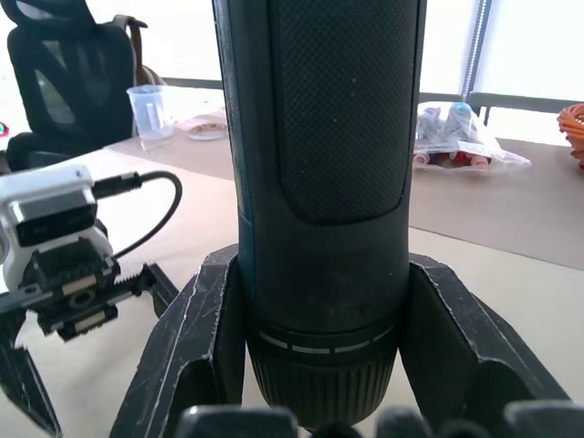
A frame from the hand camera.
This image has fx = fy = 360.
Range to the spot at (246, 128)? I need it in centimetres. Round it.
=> 6 centimeters.
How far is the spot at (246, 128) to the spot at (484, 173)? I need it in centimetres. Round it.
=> 52 centimeters.
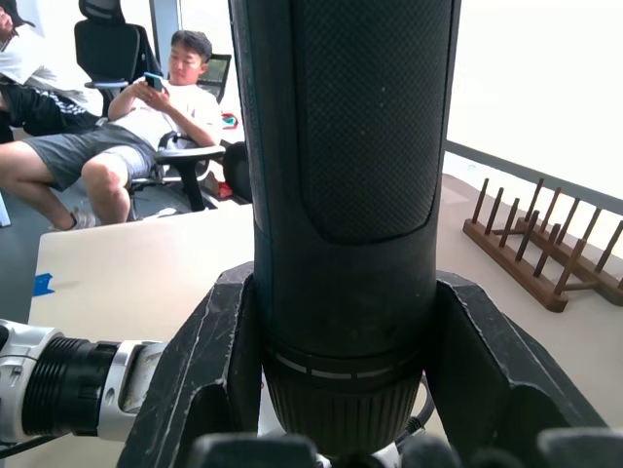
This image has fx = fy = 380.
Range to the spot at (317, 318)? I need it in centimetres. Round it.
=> 7 centimeters.
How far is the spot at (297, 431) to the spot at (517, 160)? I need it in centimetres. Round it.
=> 91 centimeters.
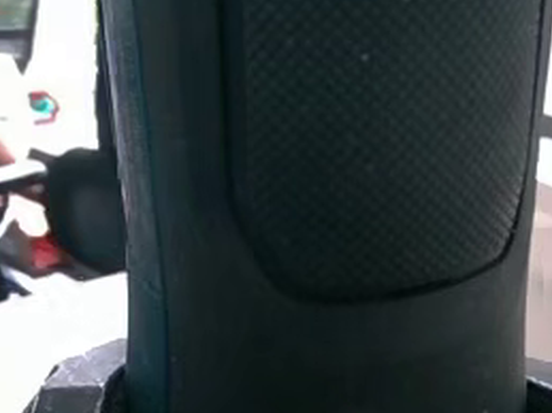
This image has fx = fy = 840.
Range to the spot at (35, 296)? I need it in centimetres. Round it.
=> 67 centimeters.
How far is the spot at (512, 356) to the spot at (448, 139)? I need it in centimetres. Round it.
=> 2 centimeters.
